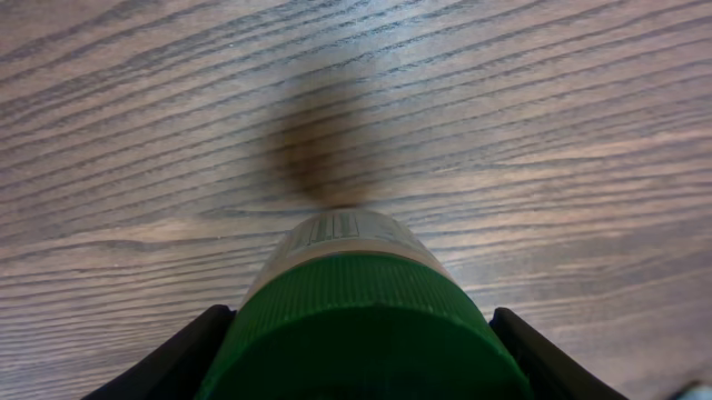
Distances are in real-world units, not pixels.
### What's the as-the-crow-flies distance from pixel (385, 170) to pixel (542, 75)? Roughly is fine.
roughly 9 cm

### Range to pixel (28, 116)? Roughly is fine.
roughly 17 cm

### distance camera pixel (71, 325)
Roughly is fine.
roughly 20 cm

